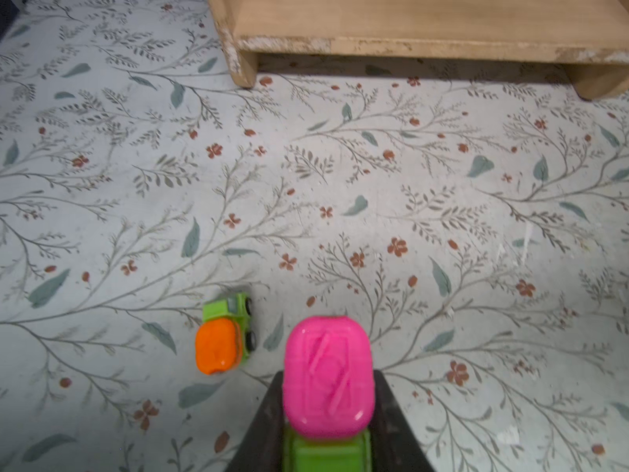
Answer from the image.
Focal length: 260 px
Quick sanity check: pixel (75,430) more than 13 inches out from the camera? no
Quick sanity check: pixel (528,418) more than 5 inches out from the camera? yes
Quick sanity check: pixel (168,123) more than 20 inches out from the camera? no
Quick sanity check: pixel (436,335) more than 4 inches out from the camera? yes
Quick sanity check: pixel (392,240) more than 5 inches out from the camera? yes
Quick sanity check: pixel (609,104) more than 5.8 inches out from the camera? yes
